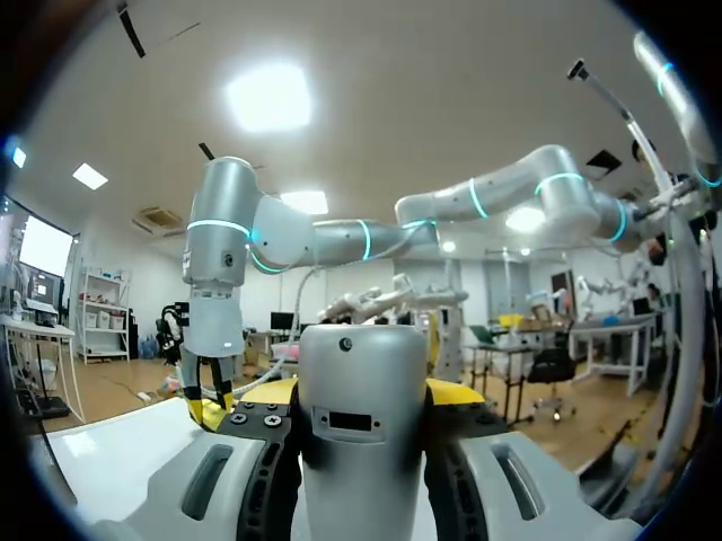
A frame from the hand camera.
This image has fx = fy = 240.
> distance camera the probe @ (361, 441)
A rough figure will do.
Approx. 7 centimeters.
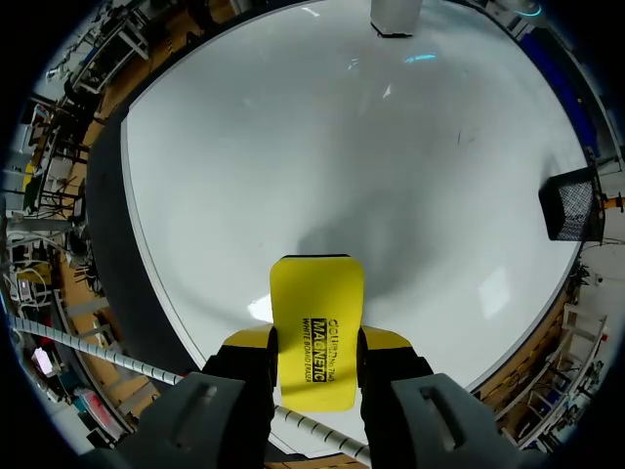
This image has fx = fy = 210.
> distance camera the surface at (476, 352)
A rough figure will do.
Approx. 15 centimeters.
